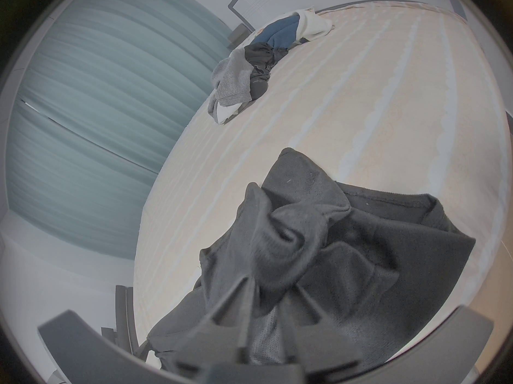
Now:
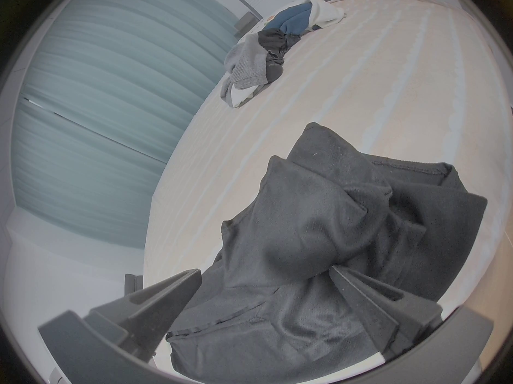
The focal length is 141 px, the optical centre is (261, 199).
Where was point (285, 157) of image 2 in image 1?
[261, 183]
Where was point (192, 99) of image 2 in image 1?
[184, 110]
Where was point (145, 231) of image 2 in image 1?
[136, 242]
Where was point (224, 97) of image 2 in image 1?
[211, 113]
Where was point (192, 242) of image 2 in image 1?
[176, 261]
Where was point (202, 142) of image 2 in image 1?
[190, 158]
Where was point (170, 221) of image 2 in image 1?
[158, 236]
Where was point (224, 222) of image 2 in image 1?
[202, 251]
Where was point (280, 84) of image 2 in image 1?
[264, 102]
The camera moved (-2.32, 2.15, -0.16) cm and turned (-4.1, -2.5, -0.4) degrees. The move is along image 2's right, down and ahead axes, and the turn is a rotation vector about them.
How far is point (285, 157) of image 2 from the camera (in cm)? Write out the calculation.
Match in image 1: (261, 183)
Lens distortion: small
With the camera's turn undone = (261, 183) rotated by (4.1, 2.5, 0.4) degrees = (267, 173)
Parallax in x = 267 - 285 = -18 px
Pixels from centre = 267 - 261 = 6 px
Depth = (focal length × move right - pixels from centre × move ahead) / parallax = (141 × (-2.32) - 6 × (-0.16)) / (-18) = (-327.12 - (-0.96)) / (-18) = -326.16 / (-18) = 18.1 cm
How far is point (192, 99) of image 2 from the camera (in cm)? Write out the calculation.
Match in image 1: (184, 110)
Lens distortion: too large to triangulate
Depth by eye ≈ 111.4 cm
